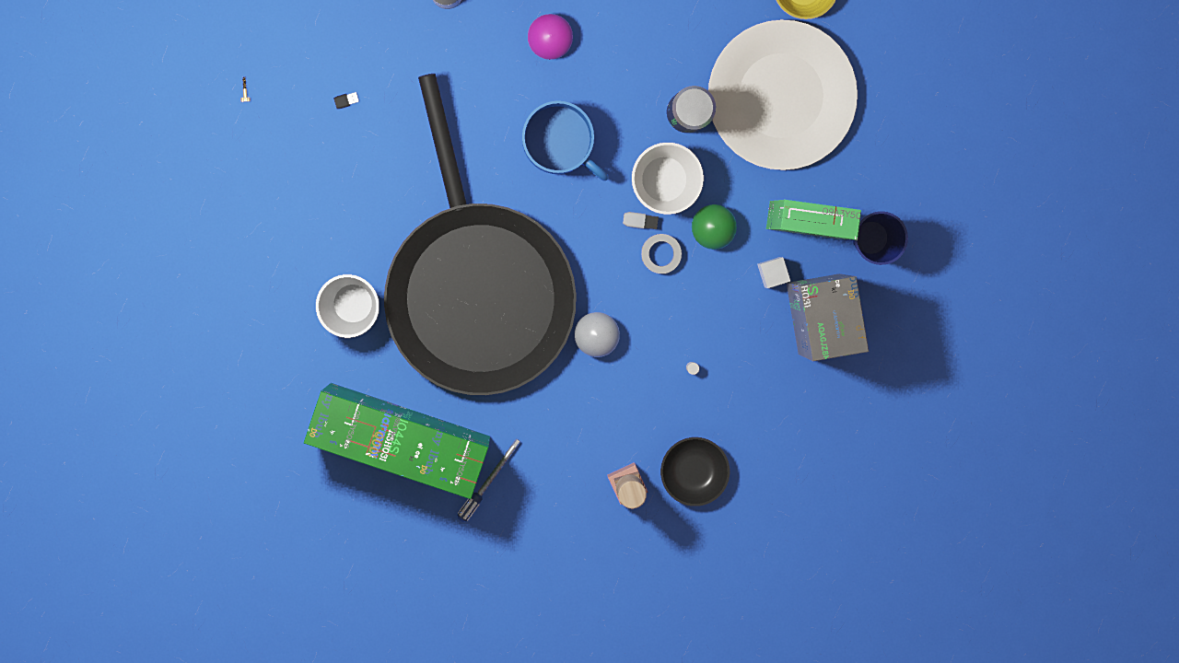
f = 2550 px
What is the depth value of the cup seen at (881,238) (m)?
That's 3.23 m.
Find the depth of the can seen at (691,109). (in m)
3.09 m from the camera.
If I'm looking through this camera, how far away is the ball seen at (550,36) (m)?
Roughly 3.15 m from the viewpoint.
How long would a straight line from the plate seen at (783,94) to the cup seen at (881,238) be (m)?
About 0.22 m.
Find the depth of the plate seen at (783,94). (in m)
Around 3.22 m.
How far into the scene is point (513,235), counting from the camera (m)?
About 3.22 m from the camera.
